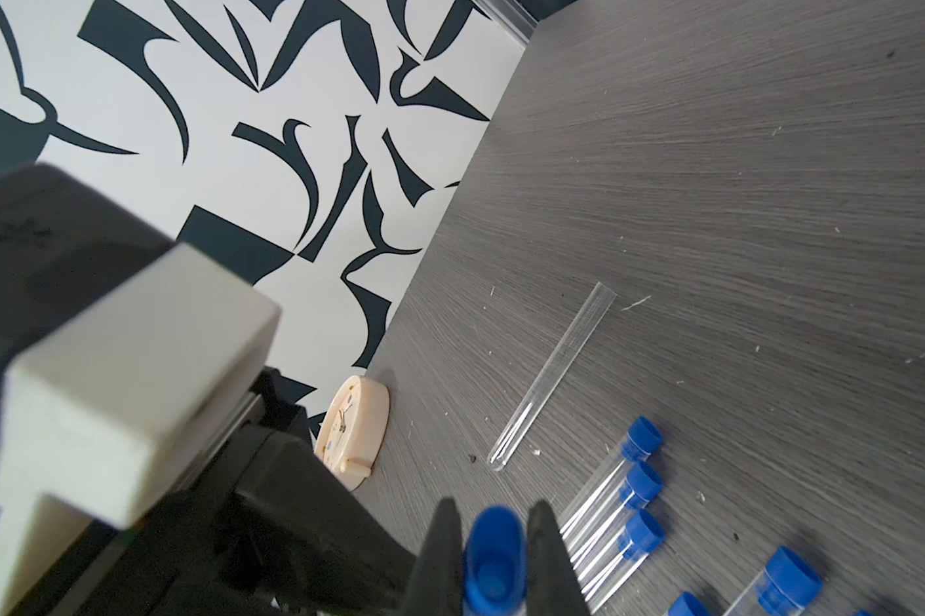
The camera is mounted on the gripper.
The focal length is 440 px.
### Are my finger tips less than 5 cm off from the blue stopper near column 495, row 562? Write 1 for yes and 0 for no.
1

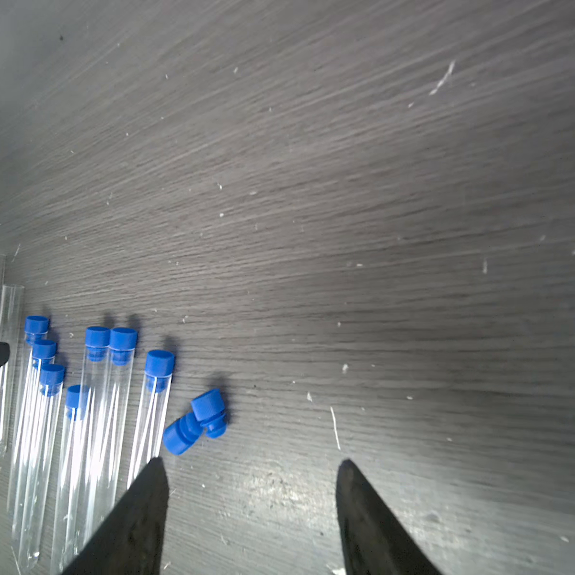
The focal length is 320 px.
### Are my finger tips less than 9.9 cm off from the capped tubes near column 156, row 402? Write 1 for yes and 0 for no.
0

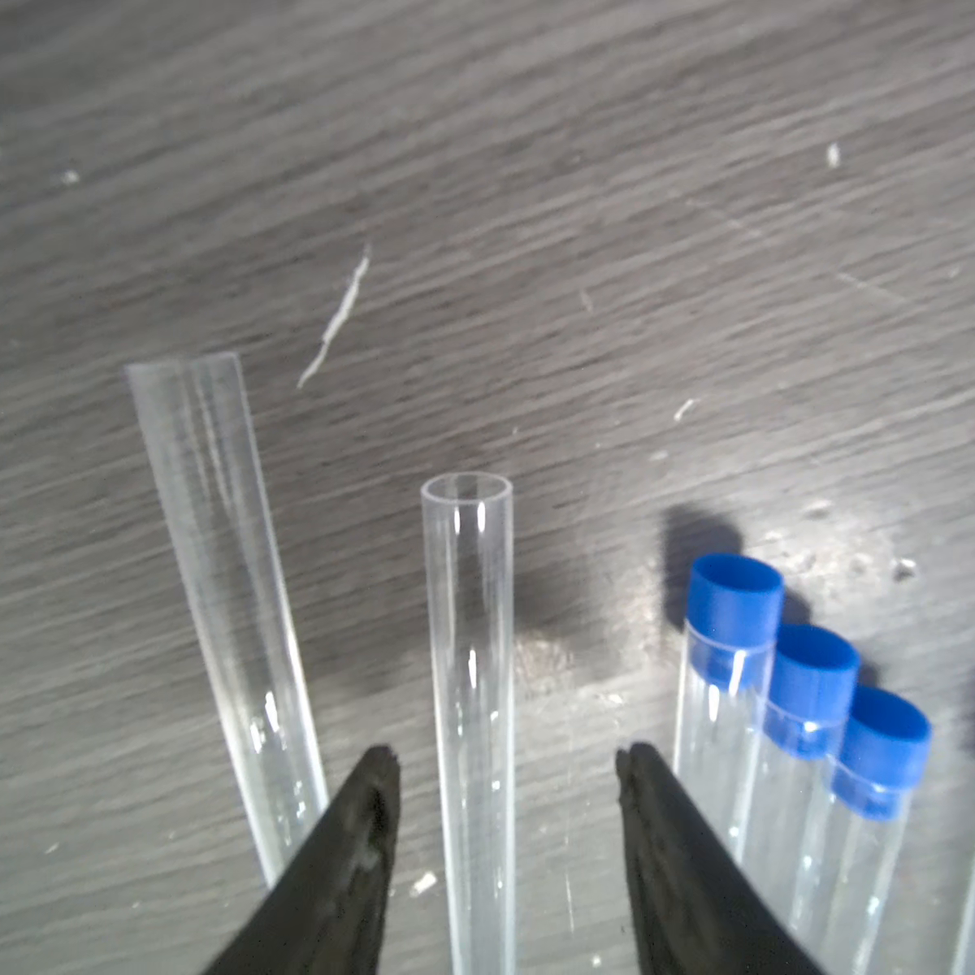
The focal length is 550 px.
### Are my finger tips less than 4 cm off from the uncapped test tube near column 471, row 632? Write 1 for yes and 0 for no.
1

